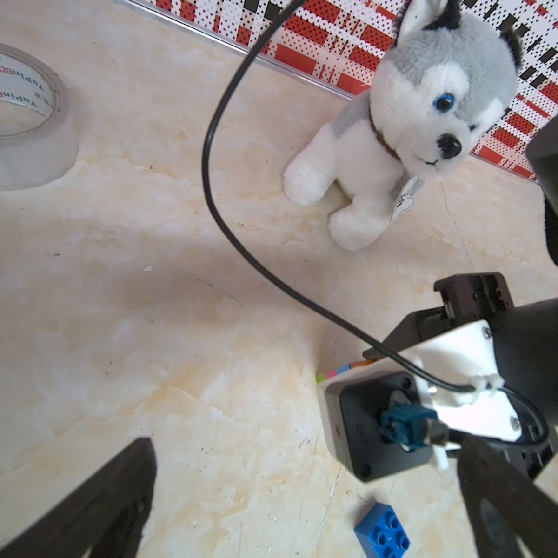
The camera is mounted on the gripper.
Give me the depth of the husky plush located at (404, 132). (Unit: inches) 10.4in
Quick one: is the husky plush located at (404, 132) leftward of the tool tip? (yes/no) no
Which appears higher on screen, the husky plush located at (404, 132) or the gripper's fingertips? the husky plush located at (404, 132)
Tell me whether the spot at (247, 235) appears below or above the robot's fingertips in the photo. above
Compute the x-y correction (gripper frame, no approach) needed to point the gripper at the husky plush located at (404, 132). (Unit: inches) right 3.3in; up 2.7in
